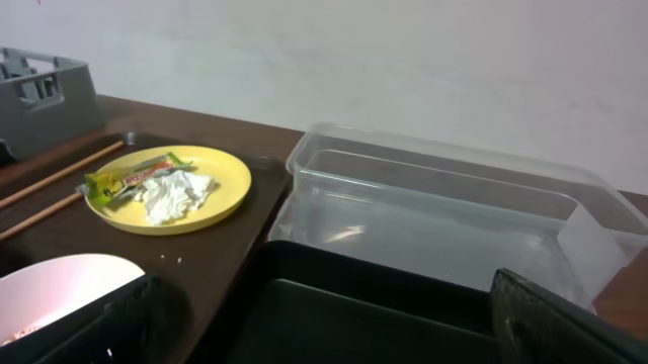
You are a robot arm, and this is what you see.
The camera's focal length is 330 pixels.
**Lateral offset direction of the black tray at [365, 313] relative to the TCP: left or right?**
right

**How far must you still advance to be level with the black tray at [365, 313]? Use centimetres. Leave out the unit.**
14

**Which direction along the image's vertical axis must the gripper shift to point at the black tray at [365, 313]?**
down

